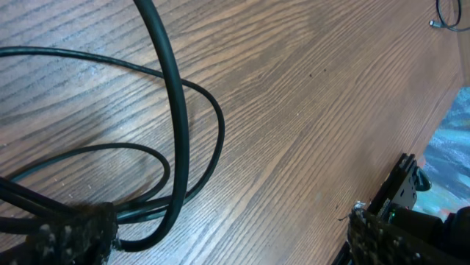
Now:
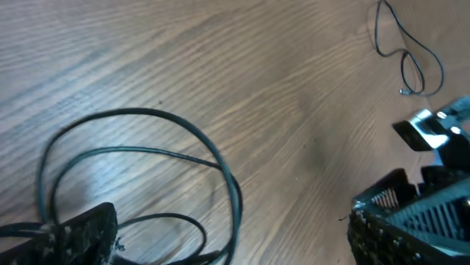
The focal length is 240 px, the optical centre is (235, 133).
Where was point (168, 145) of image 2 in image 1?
[127, 54]
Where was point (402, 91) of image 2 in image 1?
[432, 23]
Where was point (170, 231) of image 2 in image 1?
[132, 167]
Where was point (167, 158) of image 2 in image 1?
[126, 72]
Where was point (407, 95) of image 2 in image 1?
[438, 28]
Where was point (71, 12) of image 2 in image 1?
out of view
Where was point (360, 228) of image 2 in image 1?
on the gripper
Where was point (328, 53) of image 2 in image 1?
out of view
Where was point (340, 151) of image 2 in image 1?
[352, 87]
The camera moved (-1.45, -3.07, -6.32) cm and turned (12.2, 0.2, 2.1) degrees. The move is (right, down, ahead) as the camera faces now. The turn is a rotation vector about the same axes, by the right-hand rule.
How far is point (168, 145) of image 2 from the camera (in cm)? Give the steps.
Same point in image 1: (127, 54)
Lens distortion: small
Corrected for the turn = (127, 54) rotated by (-12.2, -0.2, -2.1) degrees = (129, 111)
Disparity in x = 129 - 168 = -39 px
Pixels from centre = 129 - 235 = -106 px
Depth = (focal length * move right - pixels from centre * move ahead) / disparity = (240 * (-1.45) - (-106) * (-6.32)) / (-39) = (-348 - 669.92) / (-39) = -1017.92 / (-39) = 26.1 cm
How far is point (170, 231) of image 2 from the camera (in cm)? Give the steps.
Same point in image 1: (132, 167)
Lens distortion: small
Corrected for the turn = (132, 167) rotated by (-12.2, -0.2, -2.1) degrees = (127, 226)
Disparity in x = 127 - 170 = -43 px
Pixels from centre = 127 - 235 = -108 px
Depth = (focal length * move right - pixels from centre * move ahead) / disparity = (240 * (-1.45) - (-108) * (-6.32)) / (-43) = (-348 - 682.56) / (-43) = -1030.56 / (-43) = 24.0 cm
